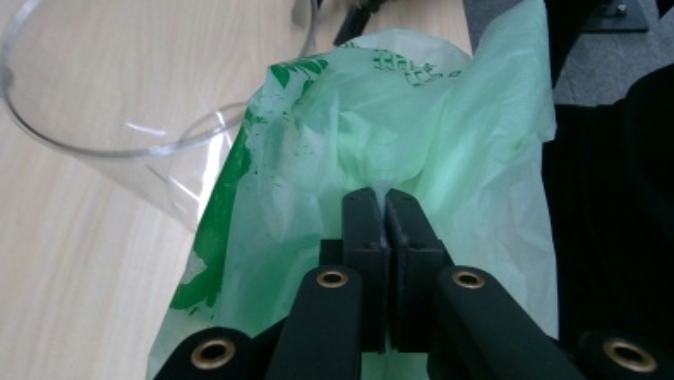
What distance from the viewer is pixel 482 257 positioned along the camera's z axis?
4.33 inches

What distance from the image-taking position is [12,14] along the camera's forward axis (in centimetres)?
45.2

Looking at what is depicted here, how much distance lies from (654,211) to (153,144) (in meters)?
0.455

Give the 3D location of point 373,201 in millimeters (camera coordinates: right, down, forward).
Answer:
(10, 3, 103)

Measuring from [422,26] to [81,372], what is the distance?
17.17 inches

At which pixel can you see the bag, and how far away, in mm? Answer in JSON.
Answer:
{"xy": [391, 149], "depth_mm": 126}

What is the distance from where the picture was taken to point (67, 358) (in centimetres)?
28.0

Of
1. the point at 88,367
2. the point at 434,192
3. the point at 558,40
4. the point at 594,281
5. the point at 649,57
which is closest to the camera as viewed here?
the point at 434,192

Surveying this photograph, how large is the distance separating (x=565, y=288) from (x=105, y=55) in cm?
54.2

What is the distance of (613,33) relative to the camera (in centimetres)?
121.4

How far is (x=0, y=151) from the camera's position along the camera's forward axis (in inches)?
14.41

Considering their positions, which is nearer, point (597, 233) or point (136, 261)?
point (136, 261)

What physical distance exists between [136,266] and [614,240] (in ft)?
1.403

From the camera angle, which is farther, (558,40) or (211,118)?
(558,40)

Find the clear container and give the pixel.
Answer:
[141,91]

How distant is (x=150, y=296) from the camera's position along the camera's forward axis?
0.295 meters

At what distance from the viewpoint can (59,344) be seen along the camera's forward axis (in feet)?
0.932

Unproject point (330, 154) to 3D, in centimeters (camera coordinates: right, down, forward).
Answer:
(-0.2, -1.1, 12.2)

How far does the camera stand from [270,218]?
12.1 cm
